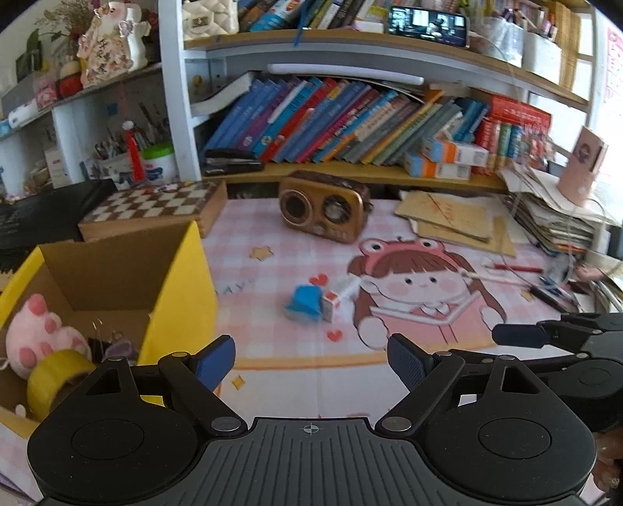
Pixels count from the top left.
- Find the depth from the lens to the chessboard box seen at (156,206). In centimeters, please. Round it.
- 45 cm.
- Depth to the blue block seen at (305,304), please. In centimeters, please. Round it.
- 31 cm.
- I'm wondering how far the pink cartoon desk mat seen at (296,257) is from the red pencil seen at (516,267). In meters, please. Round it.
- 0.35 m.
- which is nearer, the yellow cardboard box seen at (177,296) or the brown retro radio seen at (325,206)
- The yellow cardboard box.
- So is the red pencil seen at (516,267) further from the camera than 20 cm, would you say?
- Yep.
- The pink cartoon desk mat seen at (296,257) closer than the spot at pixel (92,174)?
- Yep.
